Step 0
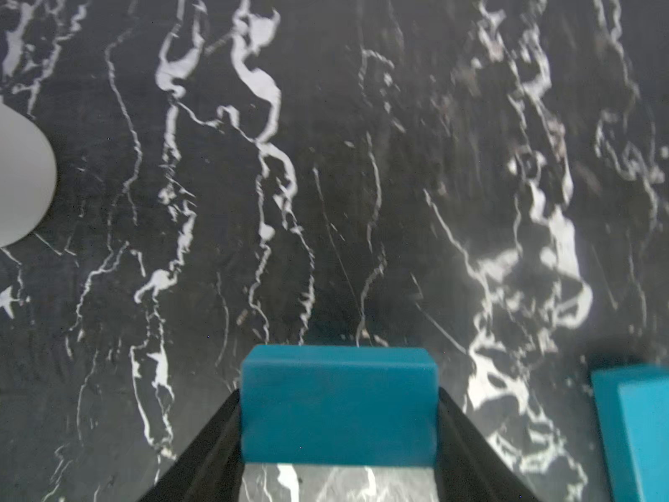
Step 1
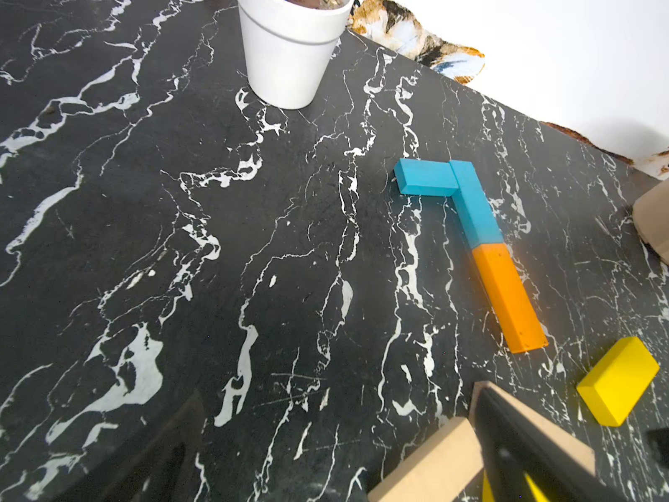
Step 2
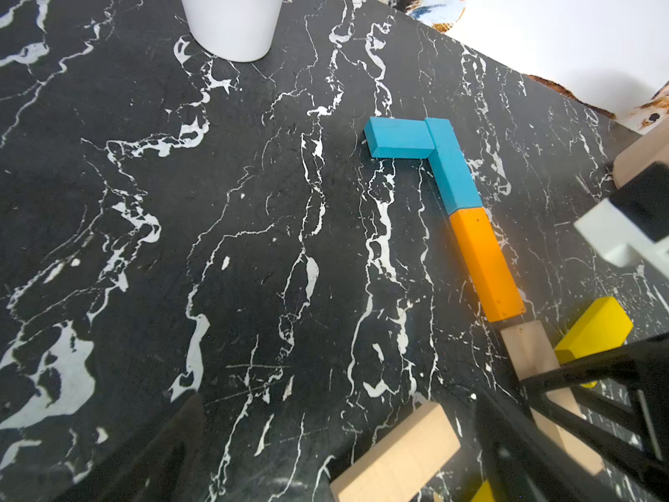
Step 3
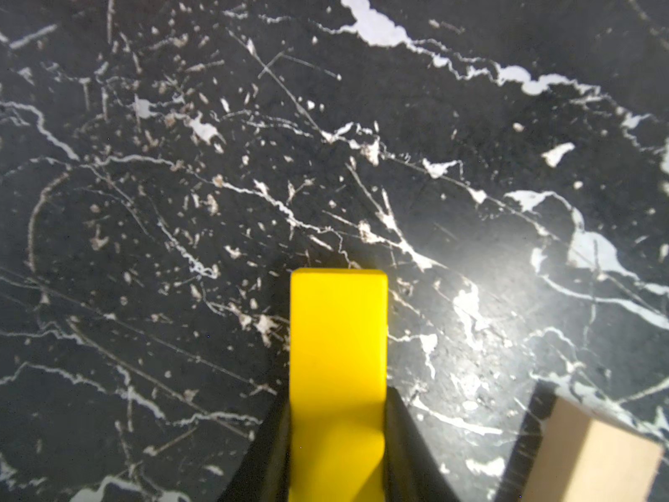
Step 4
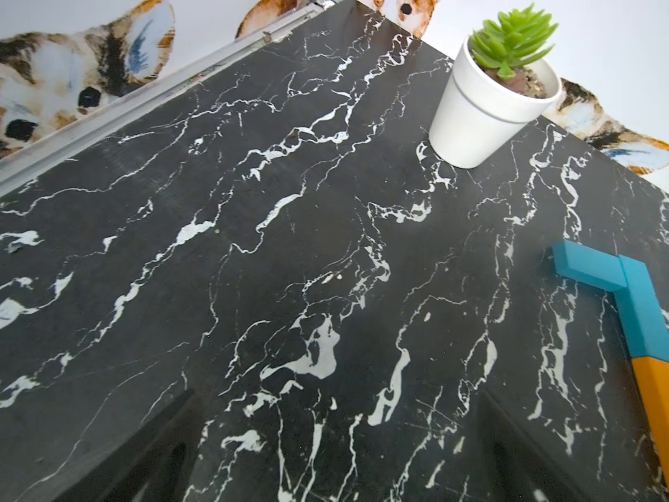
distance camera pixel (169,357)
roughly 17.6 cm
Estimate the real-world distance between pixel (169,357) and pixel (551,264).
roughly 32.3 cm
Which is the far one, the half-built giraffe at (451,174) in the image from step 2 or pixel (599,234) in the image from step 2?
the half-built giraffe at (451,174) in the image from step 2
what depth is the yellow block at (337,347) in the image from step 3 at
roughly 8.1 cm
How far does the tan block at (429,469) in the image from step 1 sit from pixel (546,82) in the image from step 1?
roughly 48.1 cm
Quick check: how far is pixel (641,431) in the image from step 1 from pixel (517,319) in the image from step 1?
roughly 14.1 cm
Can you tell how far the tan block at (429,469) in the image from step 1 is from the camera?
roughly 16.2 cm
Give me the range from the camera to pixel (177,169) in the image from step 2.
roughly 18.6 cm
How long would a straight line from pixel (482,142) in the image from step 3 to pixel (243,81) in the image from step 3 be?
roughly 8.5 cm
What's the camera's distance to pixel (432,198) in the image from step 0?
roughly 13.2 cm
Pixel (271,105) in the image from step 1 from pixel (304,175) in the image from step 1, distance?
roughly 8.0 cm
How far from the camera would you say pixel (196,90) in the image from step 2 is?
roughly 21.1 cm
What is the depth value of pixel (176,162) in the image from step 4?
roughly 23.5 cm
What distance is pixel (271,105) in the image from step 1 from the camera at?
roughly 26.7 cm
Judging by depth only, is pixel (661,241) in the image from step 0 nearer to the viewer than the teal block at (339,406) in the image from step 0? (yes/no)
no
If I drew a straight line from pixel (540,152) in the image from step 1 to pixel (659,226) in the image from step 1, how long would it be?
roughly 15.9 cm
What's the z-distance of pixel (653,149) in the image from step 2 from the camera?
roughly 31.2 cm
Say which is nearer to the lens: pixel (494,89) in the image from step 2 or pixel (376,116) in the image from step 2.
pixel (376,116) in the image from step 2
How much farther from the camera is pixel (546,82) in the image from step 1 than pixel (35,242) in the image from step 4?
20.0 cm
